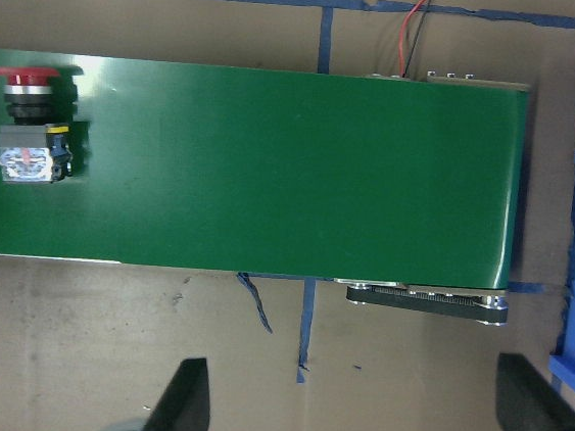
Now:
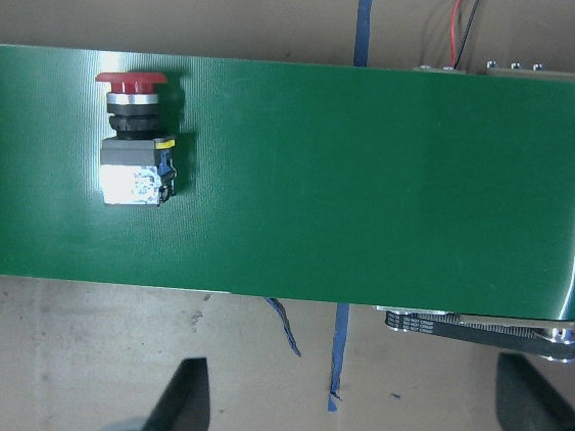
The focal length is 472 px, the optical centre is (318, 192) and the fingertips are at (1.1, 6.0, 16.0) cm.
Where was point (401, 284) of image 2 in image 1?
[357, 259]
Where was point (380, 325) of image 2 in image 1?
[342, 302]
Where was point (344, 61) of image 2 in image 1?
[307, 70]
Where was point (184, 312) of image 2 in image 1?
[165, 294]
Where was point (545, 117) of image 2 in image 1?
[475, 117]
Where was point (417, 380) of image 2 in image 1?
[375, 352]
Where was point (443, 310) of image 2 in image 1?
[394, 282]
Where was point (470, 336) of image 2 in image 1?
[420, 307]
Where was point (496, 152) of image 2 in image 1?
[434, 146]
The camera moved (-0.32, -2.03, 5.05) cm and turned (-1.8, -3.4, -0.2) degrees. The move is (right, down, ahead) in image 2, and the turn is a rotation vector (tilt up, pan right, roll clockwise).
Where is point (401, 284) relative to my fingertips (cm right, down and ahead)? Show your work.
In image 1: (357, 259)
Lens distortion: small
Corrected for the turn = (357, 259) rotated by (1.8, 3.4, 0.2) degrees = (385, 245)
Shift in y = 245 - 284 = -39 px
Pixels from centre = 245 - 192 = 53 px
Depth = (focal length × move down - pixels from centre × move ahead) / shift = (472 × (-2.03) - 53 × 5.05) / (-39) = (-958.16 - 267.65) / (-39) = -1225.81 / (-39) = 31.4 cm
Right of the camera = (x - centre x) × depth / focal length = (401 - 318) × 31.4 / 472 = 5.5 cm
Down from the camera = (y - centre y) × depth / focal length = (284 - 192) × 31.4 / 472 = 6.1 cm
Offset = (right, down, depth) - fingertips = (5.5, 6.1, 31.4) - (1.1, 6.0, 16.0) = (4.4, 0.1, 15.4) cm
Between the fingers? no
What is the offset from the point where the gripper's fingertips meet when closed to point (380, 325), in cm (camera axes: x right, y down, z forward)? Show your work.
In image 1: (342, 302)
Lens distortion: small
Corrected for the turn = (342, 302) rotated by (1.8, 3.4, 0.2) degrees = (370, 287)
Shift in y = 287 - 325 = -38 px
Pixels from centre = 287 - 192 = 95 px
Depth = (focal length × move down - pixels from centre × move ahead) / shift = (472 × (-2.03) - 95 × 5.05) / (-38) = (-958.16 - 479.75) / (-38) = -1437.91 / (-38) = 37.8 cm
Right of the camera = (x - centre x) × depth / focal length = (380 - 318) × 37.8 / 472 = 5.0 cm
Down from the camera = (y - centre y) × depth / focal length = (325 - 192) × 37.8 / 472 = 10.7 cm
Offset = (right, down, depth) - fingertips = (5.0, 10.7, 37.8) - (1.1, 6.0, 16.0) = (3.9, 4.7, 21.8) cm
Between the fingers? no
